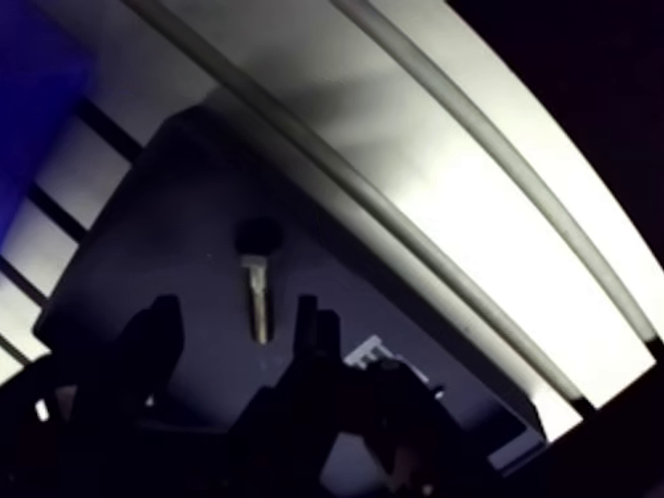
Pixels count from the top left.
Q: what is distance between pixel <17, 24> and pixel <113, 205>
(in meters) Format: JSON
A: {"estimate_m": 0.080}
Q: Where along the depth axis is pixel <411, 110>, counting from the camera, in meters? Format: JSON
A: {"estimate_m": 0.181}
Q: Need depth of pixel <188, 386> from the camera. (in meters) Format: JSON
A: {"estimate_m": 0.234}
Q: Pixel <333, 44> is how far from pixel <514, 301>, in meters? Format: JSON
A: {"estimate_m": 0.130}
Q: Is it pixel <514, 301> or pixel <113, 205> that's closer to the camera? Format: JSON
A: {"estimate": "pixel <113, 205>"}
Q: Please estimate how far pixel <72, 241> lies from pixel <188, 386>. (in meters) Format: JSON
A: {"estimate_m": 0.089}
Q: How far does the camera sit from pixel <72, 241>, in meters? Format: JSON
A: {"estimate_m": 0.213}
